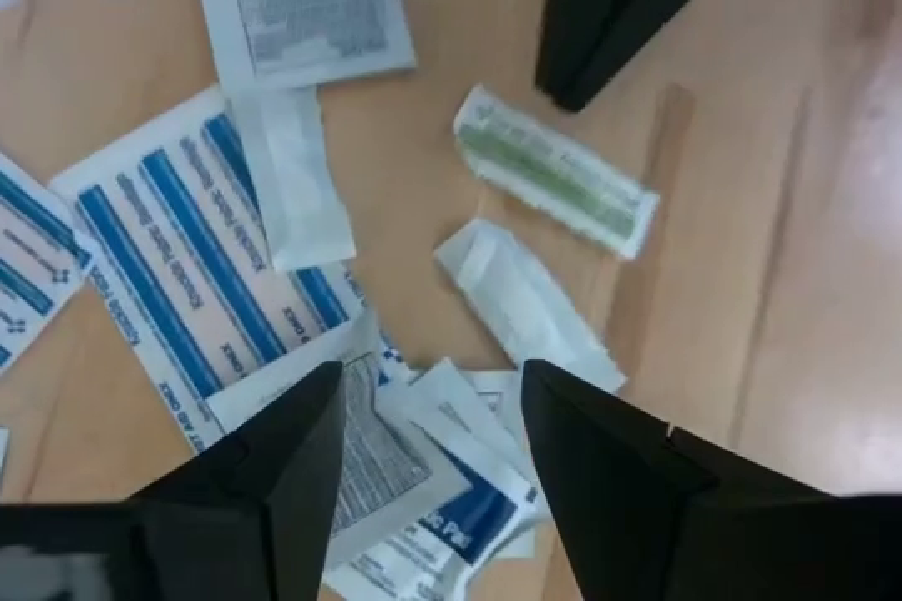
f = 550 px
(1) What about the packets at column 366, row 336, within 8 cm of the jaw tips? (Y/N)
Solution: Y
